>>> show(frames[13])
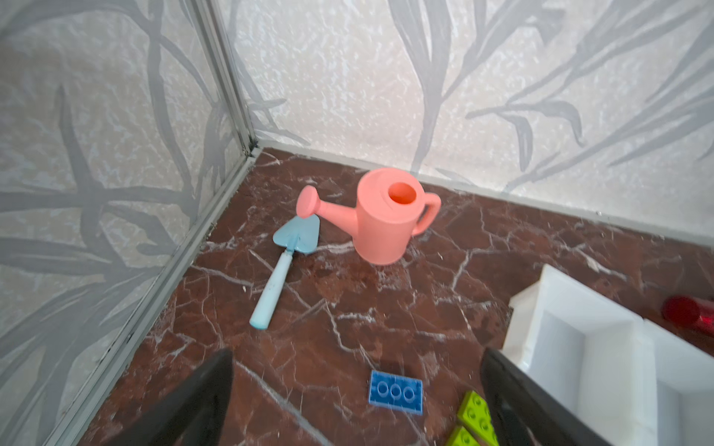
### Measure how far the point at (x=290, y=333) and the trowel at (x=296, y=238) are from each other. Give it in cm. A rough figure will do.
13 cm

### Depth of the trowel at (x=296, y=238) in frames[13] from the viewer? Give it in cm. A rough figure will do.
40 cm

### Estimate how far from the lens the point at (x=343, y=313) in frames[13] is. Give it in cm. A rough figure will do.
37 cm

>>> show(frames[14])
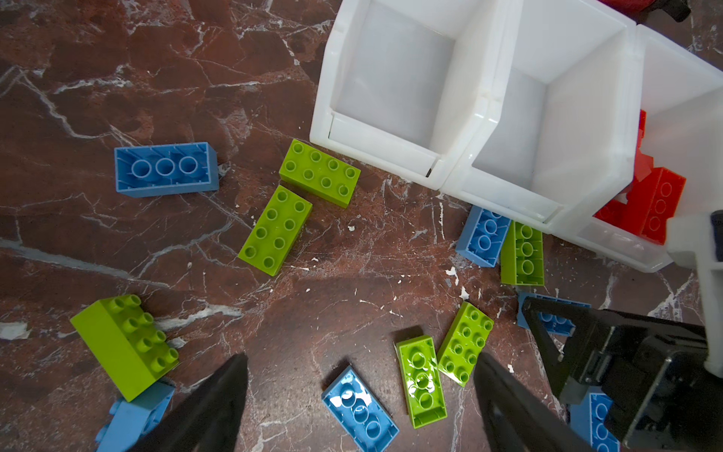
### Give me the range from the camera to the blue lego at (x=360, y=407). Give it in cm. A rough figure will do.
21 cm

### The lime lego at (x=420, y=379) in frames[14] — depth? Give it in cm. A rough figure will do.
23 cm

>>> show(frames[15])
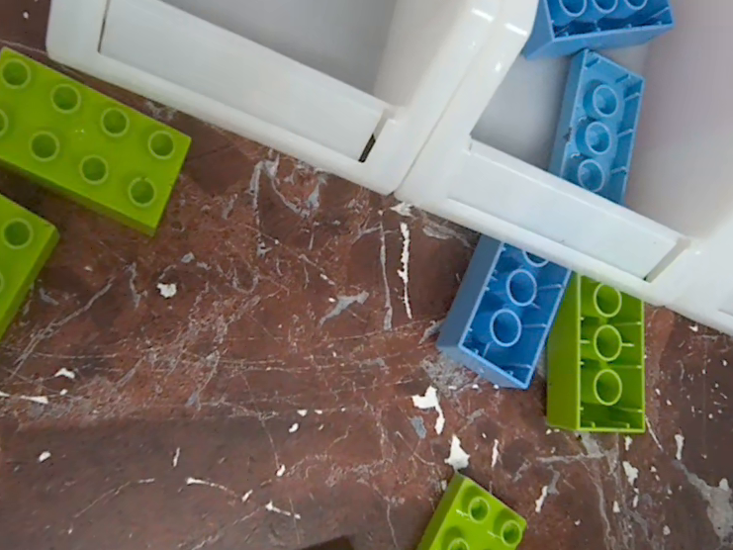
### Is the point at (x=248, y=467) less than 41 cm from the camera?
Yes

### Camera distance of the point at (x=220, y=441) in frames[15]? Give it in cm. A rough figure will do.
23 cm

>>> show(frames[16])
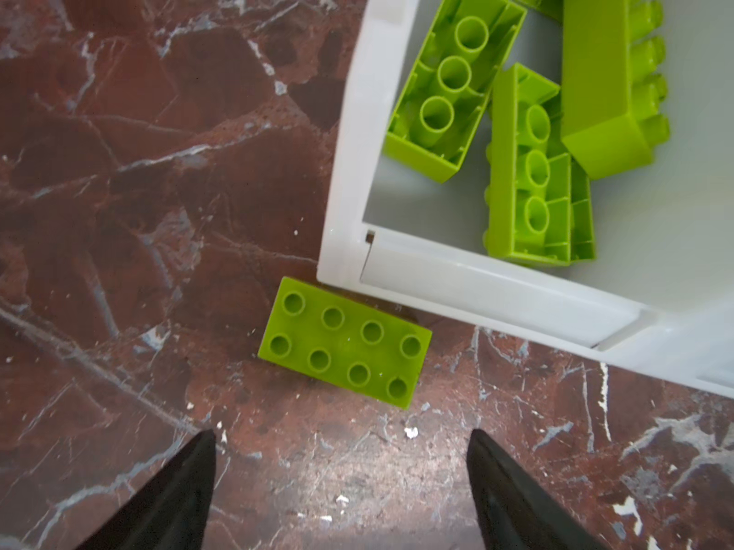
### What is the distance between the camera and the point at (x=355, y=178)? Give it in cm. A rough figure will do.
8 cm

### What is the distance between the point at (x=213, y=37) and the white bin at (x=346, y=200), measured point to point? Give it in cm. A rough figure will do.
12 cm

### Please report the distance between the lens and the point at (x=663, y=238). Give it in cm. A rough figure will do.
11 cm

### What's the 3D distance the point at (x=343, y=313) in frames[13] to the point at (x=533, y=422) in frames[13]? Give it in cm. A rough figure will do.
32 cm

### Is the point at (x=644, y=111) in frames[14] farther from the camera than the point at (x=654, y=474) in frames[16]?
Yes

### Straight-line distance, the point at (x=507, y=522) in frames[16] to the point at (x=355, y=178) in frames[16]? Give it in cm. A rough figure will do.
9 cm

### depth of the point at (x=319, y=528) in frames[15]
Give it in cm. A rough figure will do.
24 cm

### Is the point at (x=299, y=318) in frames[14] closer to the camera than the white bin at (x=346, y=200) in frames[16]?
No

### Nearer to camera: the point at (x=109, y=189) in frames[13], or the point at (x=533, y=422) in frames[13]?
The point at (x=533, y=422) in frames[13]

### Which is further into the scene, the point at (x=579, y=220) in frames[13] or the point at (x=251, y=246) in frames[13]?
The point at (x=579, y=220) in frames[13]

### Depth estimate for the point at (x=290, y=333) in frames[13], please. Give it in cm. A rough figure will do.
35 cm

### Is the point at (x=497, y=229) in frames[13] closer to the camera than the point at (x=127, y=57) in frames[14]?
No

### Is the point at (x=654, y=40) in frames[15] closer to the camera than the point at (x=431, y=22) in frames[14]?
No

